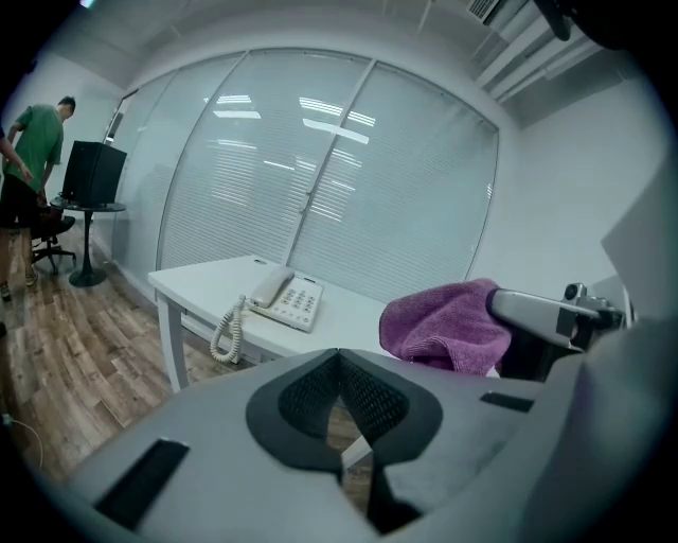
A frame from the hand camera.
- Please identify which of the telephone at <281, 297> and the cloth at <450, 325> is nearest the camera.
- The cloth is the nearer one.
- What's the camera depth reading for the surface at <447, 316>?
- Around 4.8 inches.
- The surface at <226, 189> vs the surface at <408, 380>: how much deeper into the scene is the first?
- by 29.1 inches
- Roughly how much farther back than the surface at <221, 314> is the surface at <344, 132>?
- The surface at <344, 132> is farther by 18.6 inches.
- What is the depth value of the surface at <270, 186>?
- I'd say 31.8 inches.
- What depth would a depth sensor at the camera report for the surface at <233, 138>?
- I'd say 29.3 inches.
